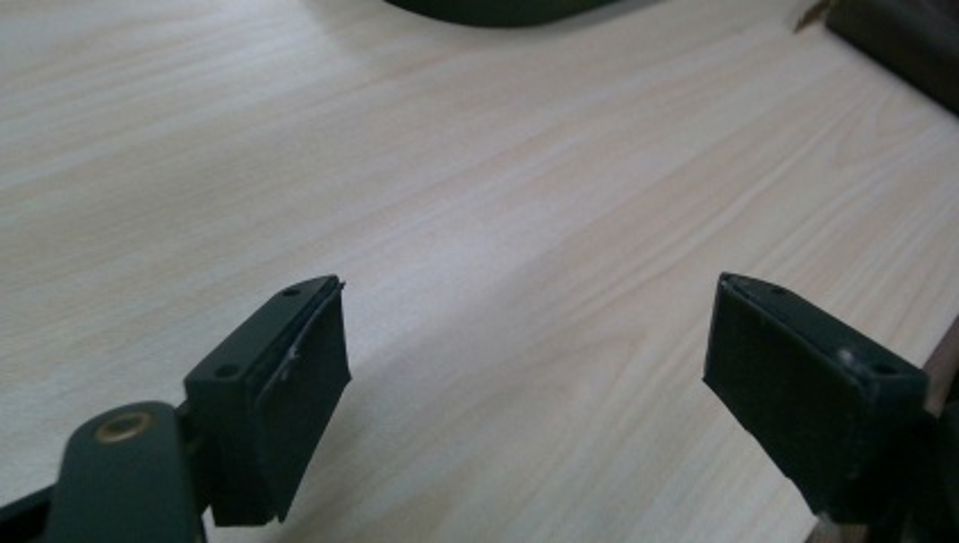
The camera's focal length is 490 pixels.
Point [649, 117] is 0.0 cm above the table.
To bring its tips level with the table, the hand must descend 2.9 cm.
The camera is 12.9 cm above the table.
